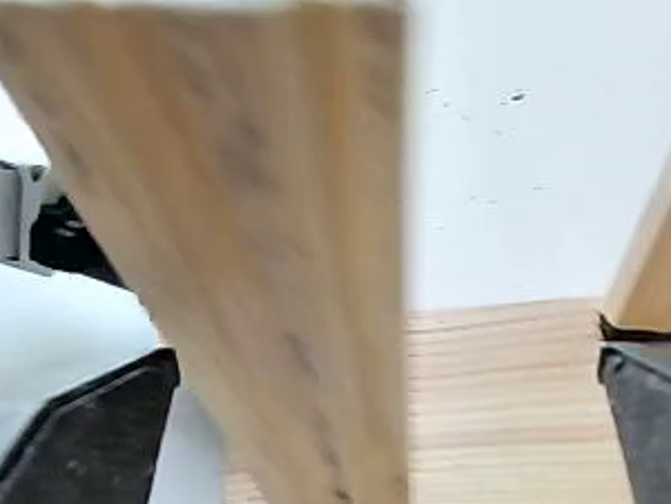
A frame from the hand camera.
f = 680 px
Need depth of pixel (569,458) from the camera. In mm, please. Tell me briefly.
247 millimetres.
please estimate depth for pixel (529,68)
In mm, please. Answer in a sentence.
I'd estimate 510 millimetres.
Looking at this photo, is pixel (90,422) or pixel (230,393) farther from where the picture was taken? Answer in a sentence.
Pixel (230,393) is the more distant one.
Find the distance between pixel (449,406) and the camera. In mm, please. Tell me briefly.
About 269 millimetres from the camera.
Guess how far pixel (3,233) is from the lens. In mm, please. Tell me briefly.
Estimated at 301 millimetres.
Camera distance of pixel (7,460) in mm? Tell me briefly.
Maybe 68 millimetres.
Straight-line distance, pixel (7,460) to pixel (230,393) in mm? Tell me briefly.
66 millimetres
